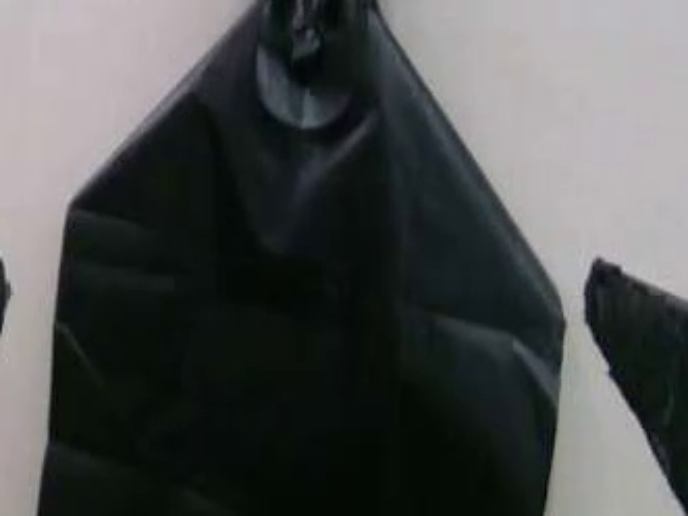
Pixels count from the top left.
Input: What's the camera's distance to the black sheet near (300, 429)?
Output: Estimated at 39.5 centimeters.
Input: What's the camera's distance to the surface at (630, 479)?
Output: Estimated at 36.9 centimeters.
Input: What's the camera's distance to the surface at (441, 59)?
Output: Estimated at 38.3 centimeters.
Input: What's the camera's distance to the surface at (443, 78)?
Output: Estimated at 38.4 centimeters.
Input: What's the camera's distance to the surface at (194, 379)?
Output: Estimated at 41.1 centimeters.
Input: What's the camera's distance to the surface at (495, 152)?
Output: Estimated at 37.9 centimeters.
